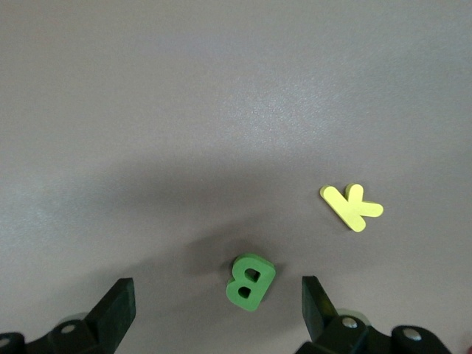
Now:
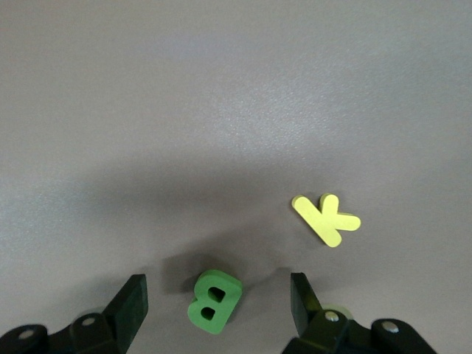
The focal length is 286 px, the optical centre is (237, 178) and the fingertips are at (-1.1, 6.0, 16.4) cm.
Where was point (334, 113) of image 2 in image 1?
[358, 110]
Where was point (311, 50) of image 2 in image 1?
[338, 53]
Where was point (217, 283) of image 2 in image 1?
[252, 264]
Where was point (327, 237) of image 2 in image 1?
[353, 223]
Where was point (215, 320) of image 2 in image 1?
[251, 298]
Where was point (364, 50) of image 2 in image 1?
[386, 53]
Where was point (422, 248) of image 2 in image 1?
[438, 234]
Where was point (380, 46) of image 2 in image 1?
[401, 49]
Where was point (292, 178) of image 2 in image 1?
[320, 169]
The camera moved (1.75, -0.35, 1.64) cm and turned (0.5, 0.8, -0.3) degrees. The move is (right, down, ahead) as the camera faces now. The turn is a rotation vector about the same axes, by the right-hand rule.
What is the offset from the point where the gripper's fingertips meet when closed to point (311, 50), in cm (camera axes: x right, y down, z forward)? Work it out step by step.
In image 1: (338, 53)
Lens distortion: small
With the camera's turn undone = (338, 53) rotated by (-0.5, -0.8, 0.3) degrees = (334, 57)
Disparity in x = 334 - 311 = 23 px
Pixels from centre = 334 - 237 = 97 px
Depth = (focal length * move right - pixels from centre * move ahead) / disparity = (286 * 1.75 - 97 * 1.64) / 23 = (500.5 - 159.08) / 23 = 341.42 / 23 = 14.8 cm
Right of the camera = (x - centre x) * depth / focal length = (311 - 237) * 14.8 / 286 = 3.8 cm
Down from the camera = (y - centre y) * depth / focal length = (50 - 178) * 14.8 / 286 = -6.6 cm
From the fingertips = (right, down, depth) - fingertips = (3.8, -6.6, 14.8) - (-1.1, 6.0, 16.4) = (4.9, -12.6, -1.6) cm
Is that point where the fingertips would close? no
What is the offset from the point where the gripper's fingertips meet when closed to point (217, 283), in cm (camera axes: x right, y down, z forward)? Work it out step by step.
In image 1: (252, 264)
Lens distortion: small
With the camera's turn undone = (252, 264) rotated by (-0.5, -0.8, 0.3) degrees = (248, 267)
Disparity in x = 248 - 217 = 31 px
Pixels from centre = 248 - 237 = 11 px
Depth = (focal length * move right - pixels from centre * move ahead) / disparity = (286 * 1.75 - 11 * 1.64) / 31 = (500.5 - 18.04) / 31 = 482.46 / 31 = 15.6 cm
Right of the camera = (x - centre x) * depth / focal length = (217 - 237) * 15.6 / 286 = -1.1 cm
Down from the camera = (y - centre y) * depth / focal length = (283 - 178) * 15.6 / 286 = 5.7 cm
From the fingertips = (right, down, depth) - fingertips = (-1.1, 5.7, 15.6) - (-1.1, 6.0, 16.4) = (0.0, -0.3, -0.8) cm
Is that point where the fingertips would close? yes
